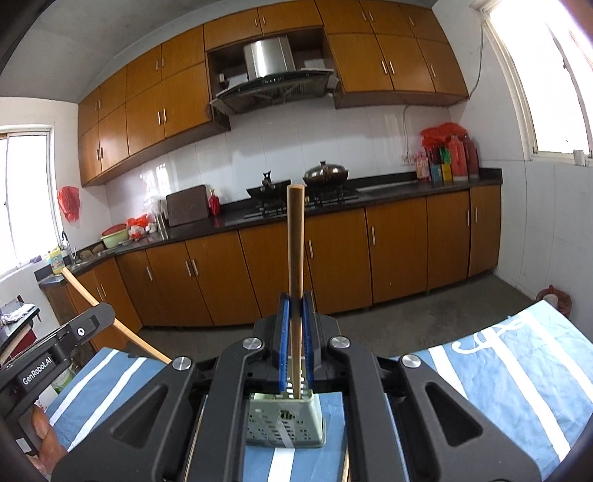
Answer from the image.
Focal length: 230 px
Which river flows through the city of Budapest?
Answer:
The Danube flows through Budapest.
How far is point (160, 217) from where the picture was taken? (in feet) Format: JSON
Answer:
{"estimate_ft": 6.0}
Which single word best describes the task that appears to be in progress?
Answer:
Inserting
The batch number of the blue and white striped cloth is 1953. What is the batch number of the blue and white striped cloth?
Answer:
Batch number 1953
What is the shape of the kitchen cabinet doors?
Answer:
Rectangular
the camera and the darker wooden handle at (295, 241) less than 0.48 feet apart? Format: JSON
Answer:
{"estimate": true}
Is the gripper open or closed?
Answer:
The gripper is nearly closed, with its fingertips on either side of a wooden stick.
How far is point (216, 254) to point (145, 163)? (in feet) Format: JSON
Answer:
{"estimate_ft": 4.5}
